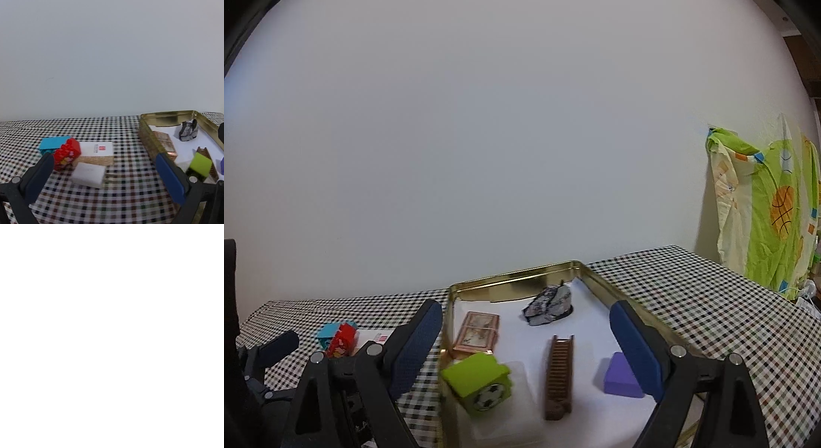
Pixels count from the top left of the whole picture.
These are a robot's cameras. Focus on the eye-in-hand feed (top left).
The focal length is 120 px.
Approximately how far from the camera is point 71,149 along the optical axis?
7.61 inches

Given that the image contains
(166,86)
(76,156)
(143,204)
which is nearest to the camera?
(143,204)

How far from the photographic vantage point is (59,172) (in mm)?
195

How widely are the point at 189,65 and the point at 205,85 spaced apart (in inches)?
4.72

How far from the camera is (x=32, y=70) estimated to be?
33.0cm

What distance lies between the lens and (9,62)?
0.303 meters

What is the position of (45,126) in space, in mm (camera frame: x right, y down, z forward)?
(-217, 46, 358)

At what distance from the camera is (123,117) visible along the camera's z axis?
40.7cm

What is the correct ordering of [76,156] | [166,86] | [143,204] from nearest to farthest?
[143,204] < [76,156] < [166,86]

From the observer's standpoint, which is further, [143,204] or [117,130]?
[117,130]

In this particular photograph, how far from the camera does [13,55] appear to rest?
295 millimetres

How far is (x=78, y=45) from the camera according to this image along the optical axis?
31.2 cm

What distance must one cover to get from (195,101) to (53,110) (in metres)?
0.538

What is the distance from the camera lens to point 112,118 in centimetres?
40.2

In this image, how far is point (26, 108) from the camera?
383 mm

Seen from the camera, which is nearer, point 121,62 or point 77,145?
point 77,145

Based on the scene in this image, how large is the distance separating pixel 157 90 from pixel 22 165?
43.4 cm

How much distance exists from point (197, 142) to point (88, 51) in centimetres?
38.8

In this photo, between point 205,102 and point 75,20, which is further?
point 205,102

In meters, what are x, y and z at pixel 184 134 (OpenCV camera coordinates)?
(0.180, 0.053, 0.263)

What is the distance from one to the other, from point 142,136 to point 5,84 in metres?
0.517

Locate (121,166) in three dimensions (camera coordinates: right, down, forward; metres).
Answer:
(0.018, 0.103, 0.215)

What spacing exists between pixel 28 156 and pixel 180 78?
50.5 cm
